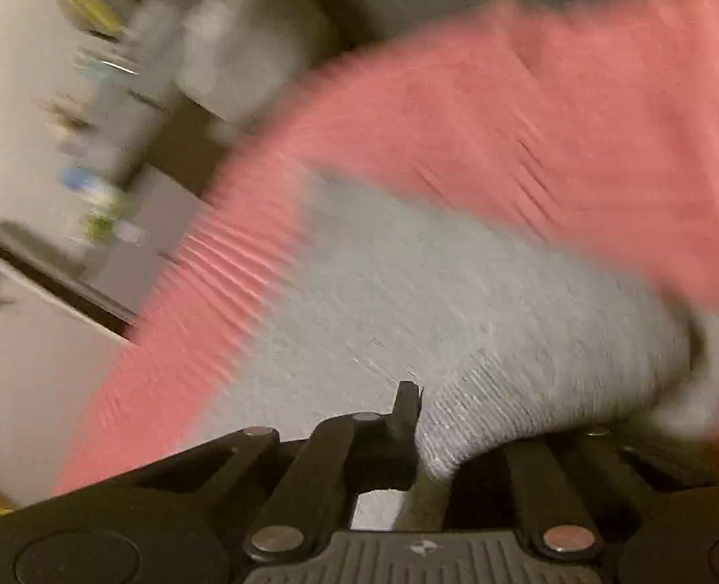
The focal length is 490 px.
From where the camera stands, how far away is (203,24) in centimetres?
131.9

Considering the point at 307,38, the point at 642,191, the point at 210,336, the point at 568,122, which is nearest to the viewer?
the point at 642,191

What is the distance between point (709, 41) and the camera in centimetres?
17.8

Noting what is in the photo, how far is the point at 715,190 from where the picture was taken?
0.521ft

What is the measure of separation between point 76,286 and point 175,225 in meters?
0.47

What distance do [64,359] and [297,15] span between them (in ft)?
5.45

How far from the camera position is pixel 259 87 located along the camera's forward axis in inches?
53.52

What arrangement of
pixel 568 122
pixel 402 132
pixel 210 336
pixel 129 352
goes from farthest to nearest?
pixel 129 352 > pixel 210 336 > pixel 402 132 > pixel 568 122

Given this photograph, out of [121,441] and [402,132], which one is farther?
[121,441]

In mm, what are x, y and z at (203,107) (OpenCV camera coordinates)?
(-532, -602, 1539)

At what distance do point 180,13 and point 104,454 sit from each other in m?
1.45

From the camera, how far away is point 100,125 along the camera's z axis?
1370 mm

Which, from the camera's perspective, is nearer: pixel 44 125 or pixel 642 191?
pixel 642 191

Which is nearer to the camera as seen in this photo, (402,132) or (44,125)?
(402,132)

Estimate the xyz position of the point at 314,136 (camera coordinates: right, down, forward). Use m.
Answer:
(-0.049, -0.160, 0.504)

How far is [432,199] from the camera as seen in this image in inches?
11.49

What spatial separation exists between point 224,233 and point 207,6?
1.29 metres

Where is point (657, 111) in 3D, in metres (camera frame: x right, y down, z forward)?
(0.138, -0.086, 0.195)

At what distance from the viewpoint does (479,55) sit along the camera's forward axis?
33.5 centimetres

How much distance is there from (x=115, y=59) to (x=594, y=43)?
1.88 meters

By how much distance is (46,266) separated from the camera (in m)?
1.53

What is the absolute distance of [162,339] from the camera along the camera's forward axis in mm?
541

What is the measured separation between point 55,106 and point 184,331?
5.440 feet
